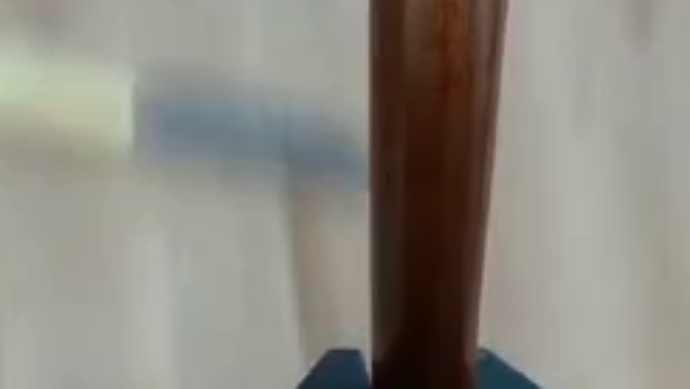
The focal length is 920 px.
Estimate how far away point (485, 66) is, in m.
0.079
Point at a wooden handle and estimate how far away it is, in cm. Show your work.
Position in the image: (429, 105)
Edge pixels: (373, 157), (491, 157)
Apparent span = 491 - 373 = 118 px
Physical span ~ 1.1 cm
Depth = focal length * physical span / apparent span = 920 * 1.1 / 118 = 8.6 cm
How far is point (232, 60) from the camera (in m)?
0.284
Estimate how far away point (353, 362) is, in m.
0.103
